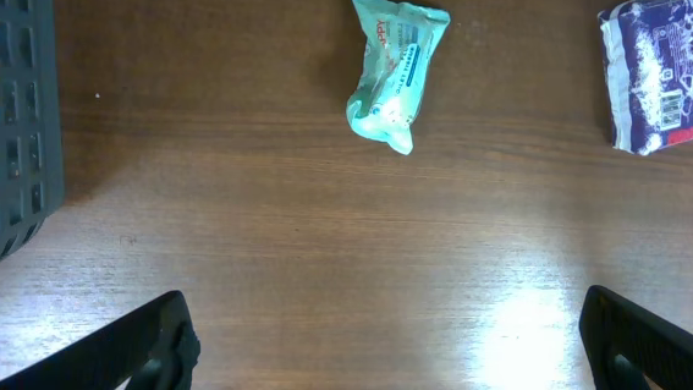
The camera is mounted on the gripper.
Do we move right or left to line up with the barcode at (671, 100)?
right
Give the horizontal offset in the image from the fingertips to the green wipes packet at (402, 27). [millimeters] No need to be exact. Positive means right.
+11
How far in front of the end effector tip, along its axis, is the green wipes packet at (402, 27)? [millimeters] No need to be exact.
259
How much approach distance remains between the fingertips and the barcode at (671, 100)? [millimeters] No need to be exact.
257
